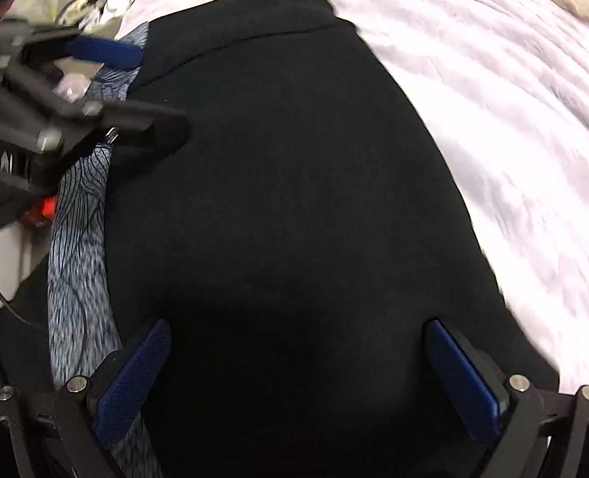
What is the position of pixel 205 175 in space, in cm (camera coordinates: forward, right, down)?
(14.5, -4.5, -3.2)

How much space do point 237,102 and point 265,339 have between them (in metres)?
0.128

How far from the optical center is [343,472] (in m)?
0.098

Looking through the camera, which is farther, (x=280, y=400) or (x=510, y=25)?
(x=510, y=25)

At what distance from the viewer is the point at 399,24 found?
21.7 cm

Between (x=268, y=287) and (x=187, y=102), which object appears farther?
(x=187, y=102)

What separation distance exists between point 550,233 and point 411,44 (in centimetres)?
18.7

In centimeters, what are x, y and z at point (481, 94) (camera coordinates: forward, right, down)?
(18.4, 14.8, -11.4)

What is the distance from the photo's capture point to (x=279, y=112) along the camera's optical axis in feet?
0.504

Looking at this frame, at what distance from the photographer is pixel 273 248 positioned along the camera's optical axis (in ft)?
0.428

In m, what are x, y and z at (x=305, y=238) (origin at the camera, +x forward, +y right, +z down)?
(0.131, 0.005, 0.000)

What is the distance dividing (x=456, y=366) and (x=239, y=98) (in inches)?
6.67

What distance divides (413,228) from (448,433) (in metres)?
0.097

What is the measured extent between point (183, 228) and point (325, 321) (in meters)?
0.077

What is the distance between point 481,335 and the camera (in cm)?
11.2

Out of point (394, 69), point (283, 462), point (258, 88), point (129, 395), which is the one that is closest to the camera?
point (129, 395)

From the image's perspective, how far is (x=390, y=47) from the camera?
0.202 meters

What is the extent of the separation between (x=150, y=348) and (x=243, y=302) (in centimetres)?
4.4

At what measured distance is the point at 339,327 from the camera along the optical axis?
0.390 feet

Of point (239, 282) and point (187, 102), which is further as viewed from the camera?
point (187, 102)

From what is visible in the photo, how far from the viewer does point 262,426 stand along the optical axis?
0.107 metres

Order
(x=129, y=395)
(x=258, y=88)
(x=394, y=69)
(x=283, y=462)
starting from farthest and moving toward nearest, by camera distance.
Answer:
(x=394, y=69) → (x=258, y=88) → (x=283, y=462) → (x=129, y=395)

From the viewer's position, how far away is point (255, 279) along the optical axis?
12.7cm
